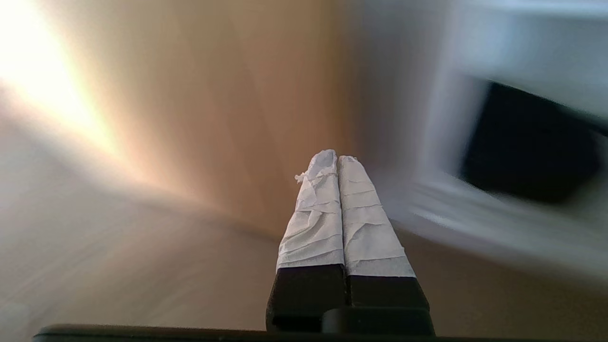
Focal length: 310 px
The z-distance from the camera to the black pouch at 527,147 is 0.645 m.
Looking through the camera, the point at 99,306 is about 0.821 m away.
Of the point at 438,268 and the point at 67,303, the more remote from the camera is the point at 67,303.
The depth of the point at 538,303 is 0.648 m.
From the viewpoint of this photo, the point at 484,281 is 0.691 m away.
